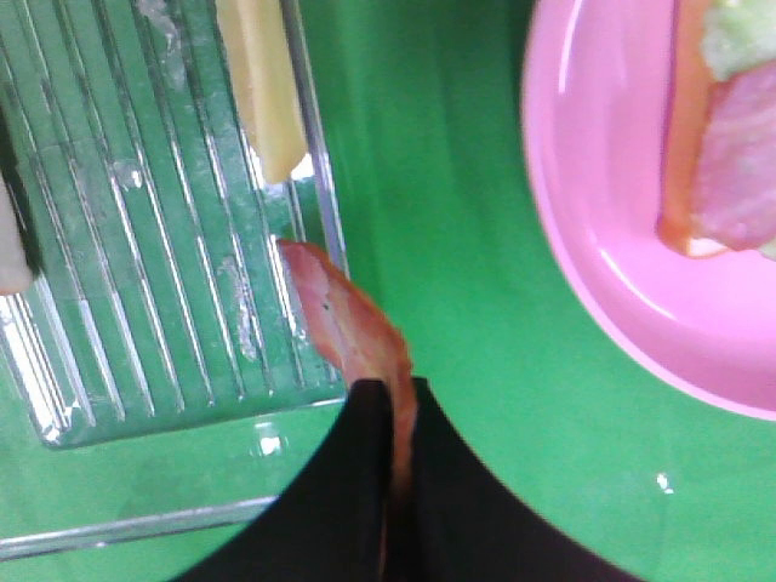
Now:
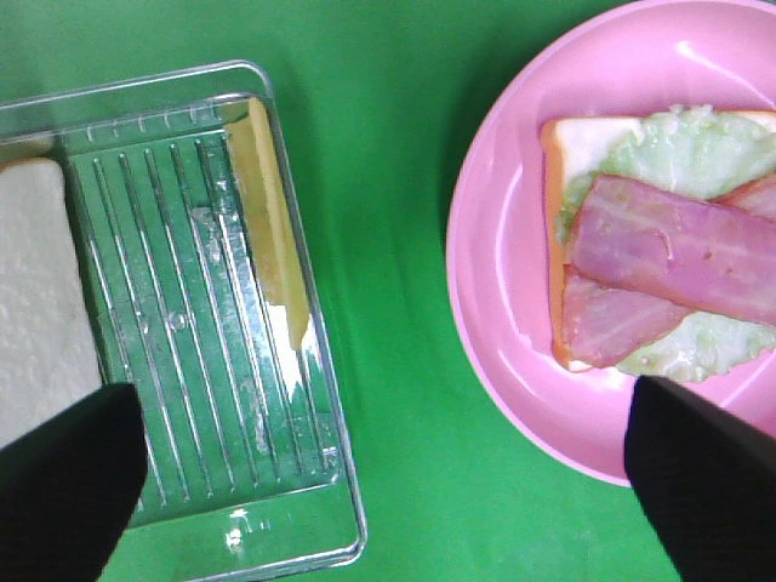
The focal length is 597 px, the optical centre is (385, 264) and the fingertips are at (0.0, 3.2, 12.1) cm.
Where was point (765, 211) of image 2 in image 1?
out of view
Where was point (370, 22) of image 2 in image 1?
out of view
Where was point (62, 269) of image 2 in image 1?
out of view
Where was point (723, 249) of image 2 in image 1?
out of view
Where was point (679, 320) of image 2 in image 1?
out of view
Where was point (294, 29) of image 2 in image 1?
out of view
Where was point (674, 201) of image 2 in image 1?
out of view
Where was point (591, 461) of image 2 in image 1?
[707, 382]
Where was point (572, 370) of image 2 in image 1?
[693, 254]
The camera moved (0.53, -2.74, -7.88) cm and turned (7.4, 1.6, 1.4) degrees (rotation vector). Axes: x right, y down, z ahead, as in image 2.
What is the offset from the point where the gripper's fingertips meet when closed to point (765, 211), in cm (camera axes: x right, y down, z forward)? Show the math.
Same point in image 1: out of view, so can't triangulate
Depth by eye ~ 25.2 cm
Right of the camera = (x - centre x) * depth / focal length = (765 - 385) * 25.2 / 597 = 16.0 cm
Down from the camera = (y - centre y) * depth / focal length = (211 - 264) * 25.2 / 597 = -2.2 cm
Offset = (right, down, depth) - fingertips = (16.0, -2.2, 25.2) - (0.0, 3.2, 12.1) = (16.0, -5.4, 13.1) cm
Between the fingers? no
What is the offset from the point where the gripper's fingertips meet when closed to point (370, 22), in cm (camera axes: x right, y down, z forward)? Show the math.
Same point in image 1: out of view, so can't triangulate
Depth by eye ~ 25.7 cm
Right of the camera = (x - centre x) * depth / focal length = (370 - 385) * 25.7 / 597 = -0.6 cm
Down from the camera = (y - centre y) * depth / focal length = (22 - 264) * 25.7 / 597 = -10.4 cm
Offset = (right, down, depth) - fingertips = (-0.6, -10.4, 25.7) - (0.0, 3.2, 12.1) = (-0.6, -13.6, 13.6) cm
Between the fingers? no
